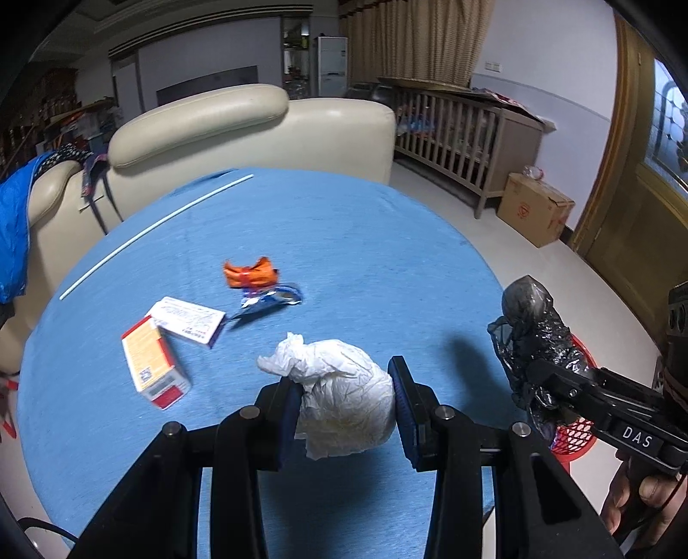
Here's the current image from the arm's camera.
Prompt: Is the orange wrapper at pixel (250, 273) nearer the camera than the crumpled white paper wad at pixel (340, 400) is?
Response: No.

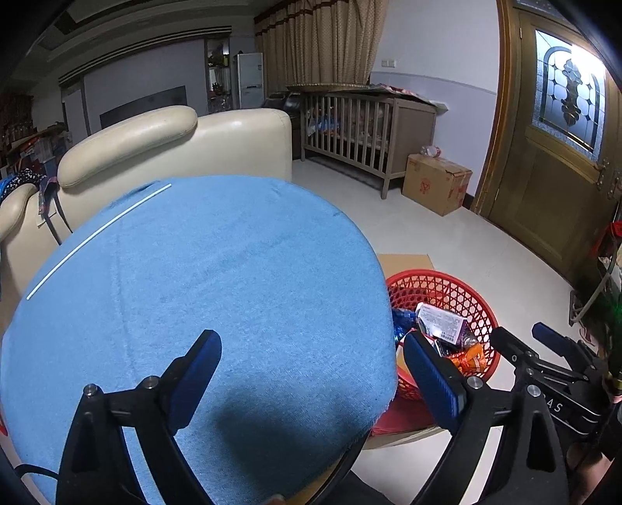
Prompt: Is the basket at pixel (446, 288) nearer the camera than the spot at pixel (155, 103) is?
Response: Yes.

